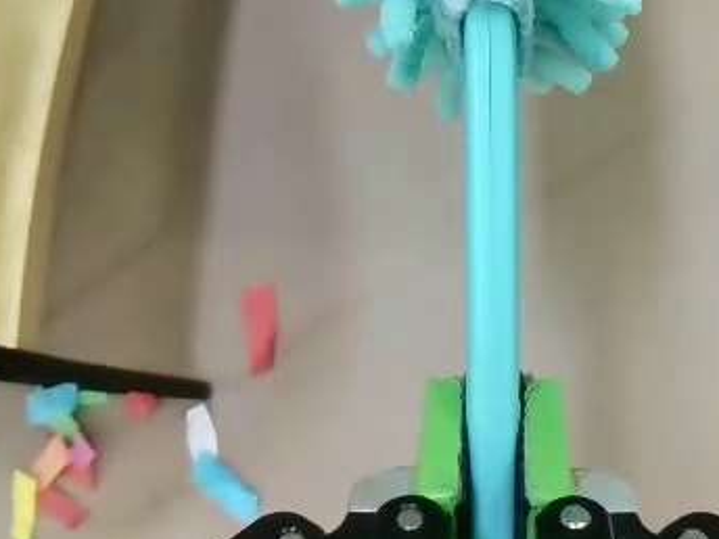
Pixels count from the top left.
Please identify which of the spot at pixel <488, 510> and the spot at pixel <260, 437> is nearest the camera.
the spot at pixel <488, 510>

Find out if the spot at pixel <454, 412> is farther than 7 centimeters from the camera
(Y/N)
Y

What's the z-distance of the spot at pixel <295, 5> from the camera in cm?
47.5 centimeters

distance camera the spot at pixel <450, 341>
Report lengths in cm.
39.6 centimeters

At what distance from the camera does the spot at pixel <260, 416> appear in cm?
42.6 centimeters

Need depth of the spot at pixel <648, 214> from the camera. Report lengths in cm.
37.3 centimeters

